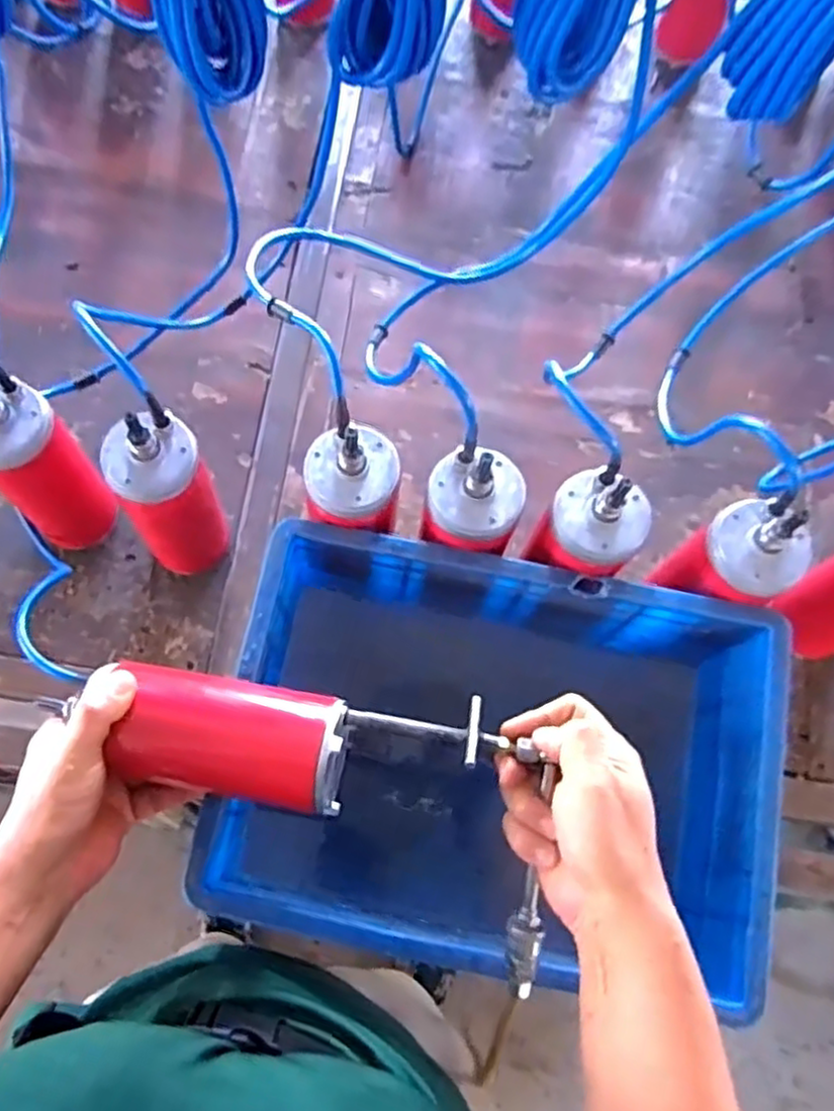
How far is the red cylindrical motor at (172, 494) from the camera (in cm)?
61.0
